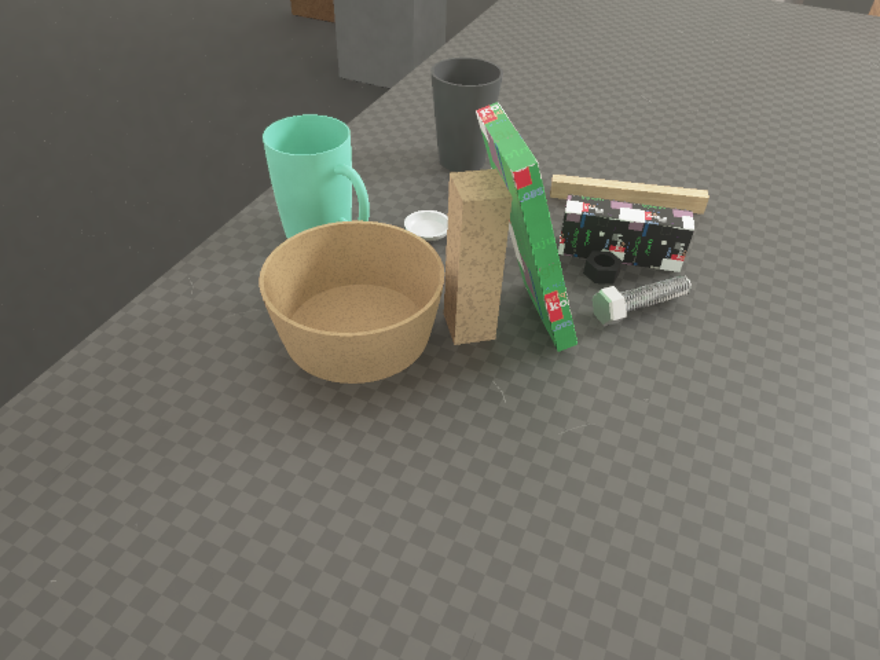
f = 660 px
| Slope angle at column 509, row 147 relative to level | 20° |
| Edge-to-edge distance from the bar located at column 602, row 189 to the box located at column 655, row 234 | 0.078 m |
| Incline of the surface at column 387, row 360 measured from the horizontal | 79° |
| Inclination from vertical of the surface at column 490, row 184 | 90° |
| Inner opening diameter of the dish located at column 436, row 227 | 0.044 m |
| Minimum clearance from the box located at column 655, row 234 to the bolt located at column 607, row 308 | 0.033 m |
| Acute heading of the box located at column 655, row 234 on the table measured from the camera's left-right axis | 12° |
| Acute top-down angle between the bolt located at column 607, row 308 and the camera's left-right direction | 23° |
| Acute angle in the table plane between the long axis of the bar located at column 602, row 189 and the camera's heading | 82° |
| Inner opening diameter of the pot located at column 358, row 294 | 0.148 m |
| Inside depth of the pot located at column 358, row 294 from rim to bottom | 0.064 m |
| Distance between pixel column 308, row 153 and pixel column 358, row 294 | 0.175 m |
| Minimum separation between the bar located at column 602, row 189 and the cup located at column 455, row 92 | 0.091 m |
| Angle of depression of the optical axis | 43° |
